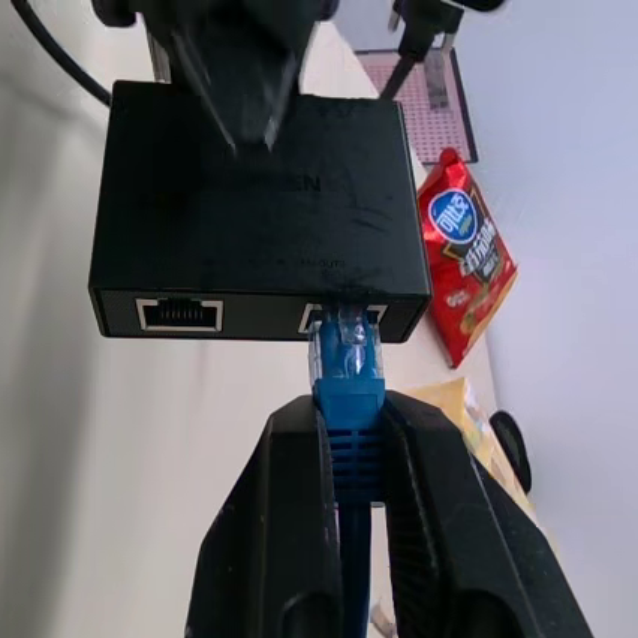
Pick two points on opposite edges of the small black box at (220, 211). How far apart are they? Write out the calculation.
Real span ≈ 6.2 cm
Opposite edges: (97, 209), (416, 215)
Span in the image = sqrt((416 - 97)^2 + (215 - 209)^2) = 319 px
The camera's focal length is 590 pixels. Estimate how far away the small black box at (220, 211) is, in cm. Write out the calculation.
Depth = focal length * real span / span in the image = 590 * 6.2 / 319 = 11.5 cm
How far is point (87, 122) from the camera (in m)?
0.271
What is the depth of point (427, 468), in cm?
7.2
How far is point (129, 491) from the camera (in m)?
0.227
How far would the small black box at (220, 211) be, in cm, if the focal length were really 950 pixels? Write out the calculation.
Depth = focal length * real span / span in the image = 950 * 6.2 / 319 = 18.5 cm
